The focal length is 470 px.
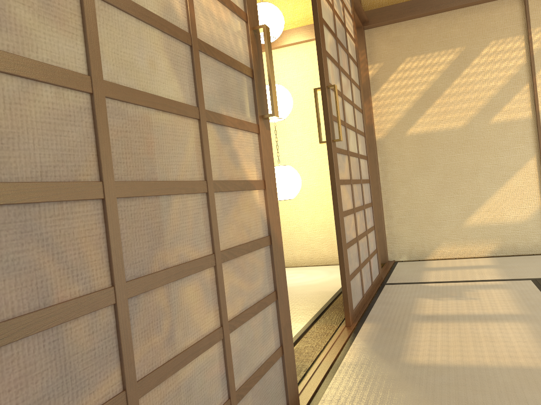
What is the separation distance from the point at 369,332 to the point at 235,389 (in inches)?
50.8

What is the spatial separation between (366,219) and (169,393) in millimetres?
2600

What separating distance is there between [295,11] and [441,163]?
2072 millimetres

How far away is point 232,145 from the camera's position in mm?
1319

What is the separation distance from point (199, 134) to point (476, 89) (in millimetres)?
3714

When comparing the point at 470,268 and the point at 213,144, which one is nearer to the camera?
the point at 213,144

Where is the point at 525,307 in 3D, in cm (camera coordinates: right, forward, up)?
(135, 248, -56)

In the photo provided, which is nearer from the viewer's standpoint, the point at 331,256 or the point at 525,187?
the point at 525,187

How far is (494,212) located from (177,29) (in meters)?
3.81

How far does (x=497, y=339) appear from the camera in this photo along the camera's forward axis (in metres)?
2.05

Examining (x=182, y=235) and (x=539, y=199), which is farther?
(x=539, y=199)

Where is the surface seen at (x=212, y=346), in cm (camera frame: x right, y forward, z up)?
(-14, 109, -34)

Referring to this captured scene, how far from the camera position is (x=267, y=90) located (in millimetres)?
4008

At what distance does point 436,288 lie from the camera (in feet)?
10.2

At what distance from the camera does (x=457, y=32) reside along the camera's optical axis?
419 cm

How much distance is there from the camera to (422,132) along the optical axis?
4.34 meters

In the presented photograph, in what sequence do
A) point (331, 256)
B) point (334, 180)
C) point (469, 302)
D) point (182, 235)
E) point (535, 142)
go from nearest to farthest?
point (182, 235) < point (334, 180) < point (469, 302) < point (535, 142) < point (331, 256)

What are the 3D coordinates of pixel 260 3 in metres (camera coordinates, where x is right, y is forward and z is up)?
(-0.08, 4.04, 1.72)

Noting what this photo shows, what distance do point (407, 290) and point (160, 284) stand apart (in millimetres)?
2534

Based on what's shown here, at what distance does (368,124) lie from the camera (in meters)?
4.40

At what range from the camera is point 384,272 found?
12.8 ft

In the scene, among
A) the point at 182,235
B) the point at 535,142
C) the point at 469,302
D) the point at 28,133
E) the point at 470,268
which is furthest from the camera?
the point at 535,142

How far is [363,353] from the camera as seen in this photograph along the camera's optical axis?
2.05m
